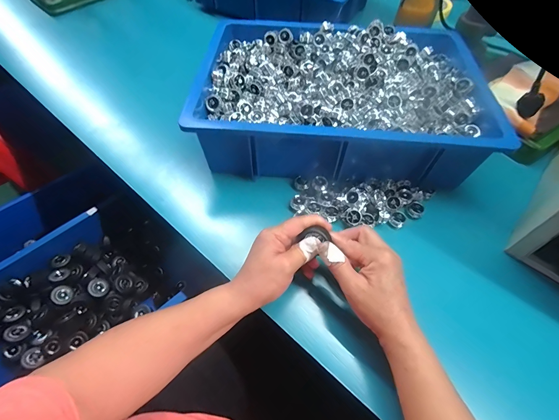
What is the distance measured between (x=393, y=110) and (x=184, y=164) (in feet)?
2.71

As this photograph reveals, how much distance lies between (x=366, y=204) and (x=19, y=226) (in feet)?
4.19

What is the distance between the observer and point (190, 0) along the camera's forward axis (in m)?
0.87

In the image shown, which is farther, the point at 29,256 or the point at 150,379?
the point at 29,256

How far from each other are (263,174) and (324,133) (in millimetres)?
131

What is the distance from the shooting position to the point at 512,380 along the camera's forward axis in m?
0.65

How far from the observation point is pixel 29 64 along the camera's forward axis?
3.295 ft

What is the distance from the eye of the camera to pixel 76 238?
0.61 metres

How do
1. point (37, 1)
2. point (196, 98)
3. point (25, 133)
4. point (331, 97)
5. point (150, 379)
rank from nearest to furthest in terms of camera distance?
point (150, 379) → point (196, 98) → point (331, 97) → point (37, 1) → point (25, 133)

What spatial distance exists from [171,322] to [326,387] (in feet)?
1.03

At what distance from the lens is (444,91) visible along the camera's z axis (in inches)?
18.42

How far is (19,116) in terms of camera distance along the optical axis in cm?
145.5

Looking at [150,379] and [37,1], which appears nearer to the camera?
[150,379]

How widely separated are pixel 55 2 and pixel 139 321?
38.47 inches

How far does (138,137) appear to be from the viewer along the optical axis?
3.333ft

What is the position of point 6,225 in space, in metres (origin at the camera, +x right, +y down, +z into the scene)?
(-0.990, 0.057, 1.052)

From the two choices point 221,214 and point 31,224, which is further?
point 31,224

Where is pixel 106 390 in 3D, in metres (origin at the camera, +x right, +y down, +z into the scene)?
(-0.163, 0.170, 0.273)

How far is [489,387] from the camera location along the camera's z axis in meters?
0.68

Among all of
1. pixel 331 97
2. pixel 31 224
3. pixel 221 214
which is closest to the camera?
pixel 331 97

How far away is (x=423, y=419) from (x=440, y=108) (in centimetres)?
41.6

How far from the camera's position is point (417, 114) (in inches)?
17.81

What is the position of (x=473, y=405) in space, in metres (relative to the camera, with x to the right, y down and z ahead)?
(0.454, 0.456, 0.678)
